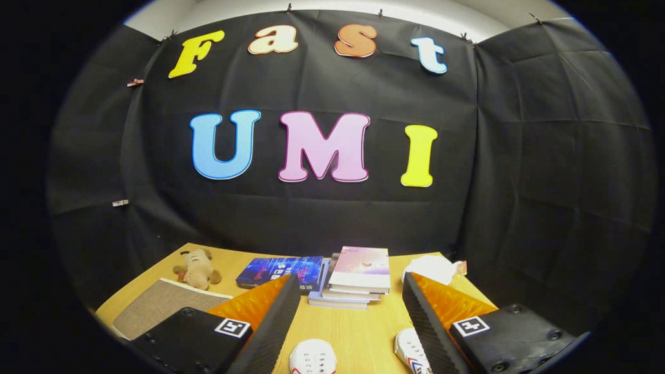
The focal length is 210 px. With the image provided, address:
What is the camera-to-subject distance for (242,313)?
0.082 metres

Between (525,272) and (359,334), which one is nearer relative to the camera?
(359,334)

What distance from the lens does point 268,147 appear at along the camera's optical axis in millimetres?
820

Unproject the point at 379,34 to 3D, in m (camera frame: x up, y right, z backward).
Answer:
(0.876, 0.205, -0.771)

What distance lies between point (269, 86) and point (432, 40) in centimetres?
90.7

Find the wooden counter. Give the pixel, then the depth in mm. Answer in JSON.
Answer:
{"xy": [356, 331], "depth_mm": 391}

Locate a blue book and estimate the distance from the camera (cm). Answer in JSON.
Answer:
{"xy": [278, 270], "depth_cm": 59.4}

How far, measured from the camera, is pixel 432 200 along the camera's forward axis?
35.92 inches

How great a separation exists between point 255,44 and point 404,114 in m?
0.808

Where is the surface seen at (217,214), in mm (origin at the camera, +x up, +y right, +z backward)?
(-140, -527, -856)

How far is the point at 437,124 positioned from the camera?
85.9 centimetres

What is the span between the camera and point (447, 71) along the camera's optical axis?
820 mm

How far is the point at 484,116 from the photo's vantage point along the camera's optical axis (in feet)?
2.782

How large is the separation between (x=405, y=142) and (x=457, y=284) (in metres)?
0.680

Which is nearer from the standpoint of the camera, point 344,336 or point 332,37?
point 344,336

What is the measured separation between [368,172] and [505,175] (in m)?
0.665

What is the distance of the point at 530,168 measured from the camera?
60.7 centimetres

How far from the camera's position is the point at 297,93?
2.596ft

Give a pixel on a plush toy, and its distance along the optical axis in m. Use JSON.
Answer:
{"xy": [197, 269], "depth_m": 0.544}
